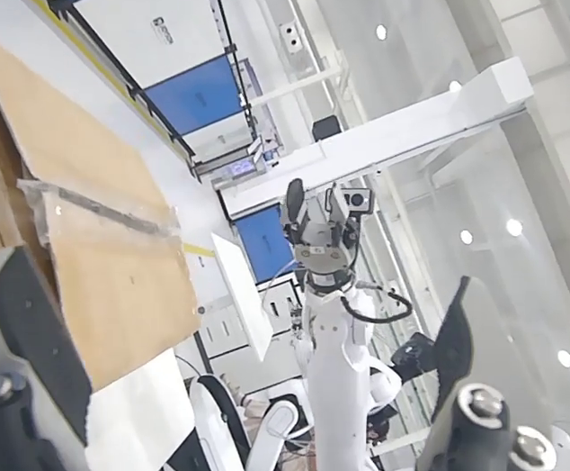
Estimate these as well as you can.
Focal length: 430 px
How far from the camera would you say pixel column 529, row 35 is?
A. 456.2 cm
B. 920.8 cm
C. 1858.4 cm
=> A. 456.2 cm
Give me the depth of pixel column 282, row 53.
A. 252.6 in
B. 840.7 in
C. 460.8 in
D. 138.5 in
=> A. 252.6 in
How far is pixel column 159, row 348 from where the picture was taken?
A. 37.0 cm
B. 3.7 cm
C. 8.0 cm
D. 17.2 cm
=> A. 37.0 cm
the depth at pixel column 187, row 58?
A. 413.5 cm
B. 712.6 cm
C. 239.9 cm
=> A. 413.5 cm
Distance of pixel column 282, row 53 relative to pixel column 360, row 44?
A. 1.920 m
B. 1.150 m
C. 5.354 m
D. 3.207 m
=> B. 1.150 m
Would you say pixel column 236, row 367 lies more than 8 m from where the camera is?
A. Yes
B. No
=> B. No
